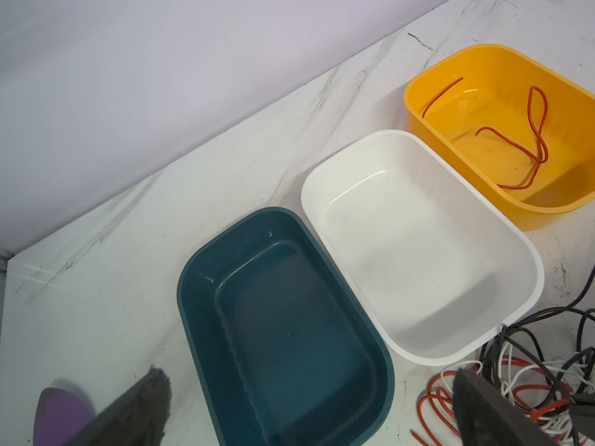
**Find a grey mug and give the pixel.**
can't see any grey mug

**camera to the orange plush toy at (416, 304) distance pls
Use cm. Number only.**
orange plush toy not found

